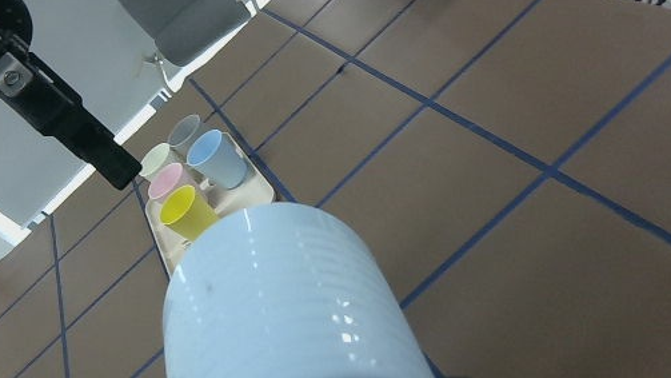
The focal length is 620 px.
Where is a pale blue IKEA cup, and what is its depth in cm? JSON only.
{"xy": [212, 154], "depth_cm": 100.5}
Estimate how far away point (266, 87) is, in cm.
121.9
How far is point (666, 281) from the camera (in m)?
0.534
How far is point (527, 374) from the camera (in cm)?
56.1
